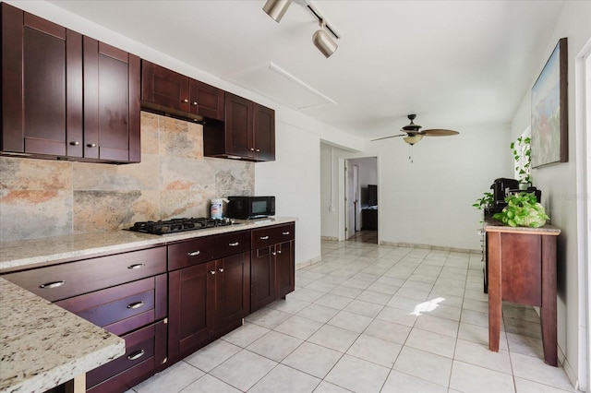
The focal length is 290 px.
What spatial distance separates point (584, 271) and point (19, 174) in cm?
369

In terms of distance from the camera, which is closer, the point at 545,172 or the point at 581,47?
the point at 581,47

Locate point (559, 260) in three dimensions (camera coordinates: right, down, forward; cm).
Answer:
(201, 49, 219)

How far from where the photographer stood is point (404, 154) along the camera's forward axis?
21.5 ft

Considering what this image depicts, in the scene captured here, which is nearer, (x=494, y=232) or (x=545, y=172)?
(x=494, y=232)

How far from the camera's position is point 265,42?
253 cm

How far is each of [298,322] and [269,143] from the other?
205cm

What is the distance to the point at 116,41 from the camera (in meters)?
2.38

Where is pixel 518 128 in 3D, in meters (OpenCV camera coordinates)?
(3.50, -1.07, 4.50)

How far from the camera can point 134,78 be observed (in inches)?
86.4

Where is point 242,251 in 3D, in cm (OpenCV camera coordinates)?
(-50, 51, 268)

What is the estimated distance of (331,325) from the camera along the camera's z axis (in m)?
2.74

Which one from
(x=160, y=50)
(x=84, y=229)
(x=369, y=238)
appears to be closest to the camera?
(x=84, y=229)

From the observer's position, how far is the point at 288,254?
3363 mm

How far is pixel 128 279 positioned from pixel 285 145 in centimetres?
299

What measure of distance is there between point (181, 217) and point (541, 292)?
122 inches

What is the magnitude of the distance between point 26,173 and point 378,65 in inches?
122

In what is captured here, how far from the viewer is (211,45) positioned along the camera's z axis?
2.57 meters

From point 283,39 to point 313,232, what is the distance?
3.24 metres

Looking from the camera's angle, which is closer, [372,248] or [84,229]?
[84,229]

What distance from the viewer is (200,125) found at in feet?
10.1

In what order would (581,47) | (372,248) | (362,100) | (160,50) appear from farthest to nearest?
(372,248), (362,100), (160,50), (581,47)

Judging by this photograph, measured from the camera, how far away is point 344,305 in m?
3.19
